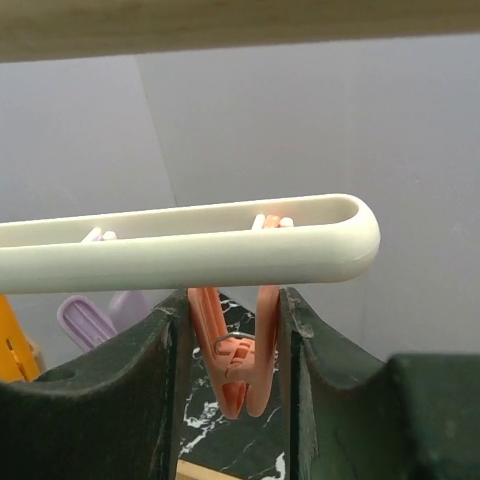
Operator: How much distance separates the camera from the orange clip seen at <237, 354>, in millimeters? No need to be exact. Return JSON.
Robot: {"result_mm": 142}
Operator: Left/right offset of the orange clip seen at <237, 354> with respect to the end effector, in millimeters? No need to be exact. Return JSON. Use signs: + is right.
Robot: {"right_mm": 1}
